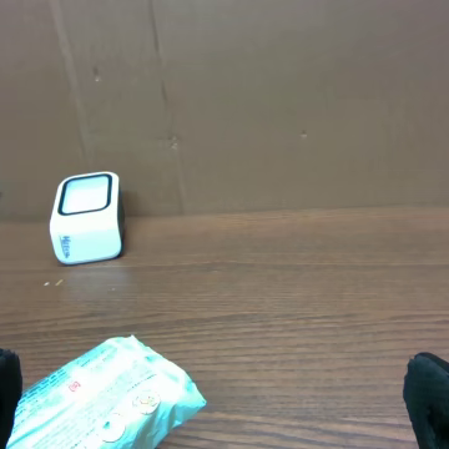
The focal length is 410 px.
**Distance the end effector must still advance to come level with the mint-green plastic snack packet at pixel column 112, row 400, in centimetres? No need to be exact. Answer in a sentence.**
The approach depth from the fingertips to the mint-green plastic snack packet at pixel column 112, row 400 is about 7 centimetres.

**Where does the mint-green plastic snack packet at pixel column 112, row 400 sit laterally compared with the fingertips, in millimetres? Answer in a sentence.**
The lateral shift required before the jaws line up with the mint-green plastic snack packet at pixel column 112, row 400 is 47 millimetres to the left.

